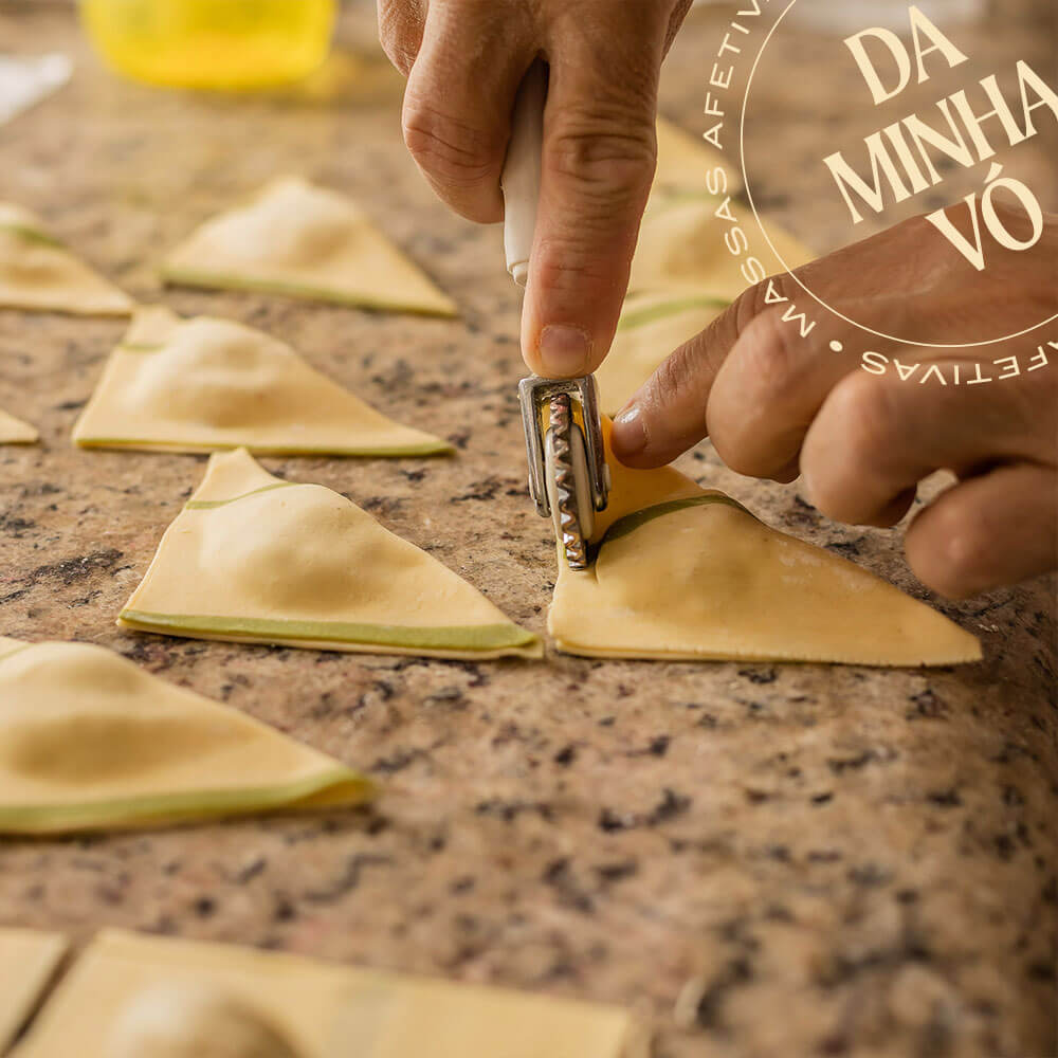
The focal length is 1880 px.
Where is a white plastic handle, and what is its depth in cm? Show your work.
Pixel: (524, 172)
Endpoints: (515, 280), (534, 62)
Apparent span = sqrt((534 - 515)^2 + (280 - 62)^2) = 219 px
Physical span ≈ 4.1 cm
Distance = focal length * physical span / apparent span = 1880 * 4.1 / 219 = 35.2 cm
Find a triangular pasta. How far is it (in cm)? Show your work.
Pixel: (732, 588)
Endpoints: (561, 563), (980, 645)
Apparent span = sqrt((980 - 561)^2 + (645 - 563)^2) = 427 px
Physical span ≈ 8.0 cm
Distance = focal length * physical span / apparent span = 1880 * 8.0 / 427 = 35.2 cm
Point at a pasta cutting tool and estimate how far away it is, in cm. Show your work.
Pixel: (553, 400)
Endpoints: (532, 66), (579, 565)
Apparent span = sqrt((579 - 532)^2 + (565 - 66)^2) = 501 px
Physical span ≈ 9.4 cm
Distance = focal length * physical span / apparent span = 1880 * 9.4 / 501 = 35.3 cm
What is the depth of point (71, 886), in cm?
29.9
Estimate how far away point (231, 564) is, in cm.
36.2
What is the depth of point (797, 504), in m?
0.399
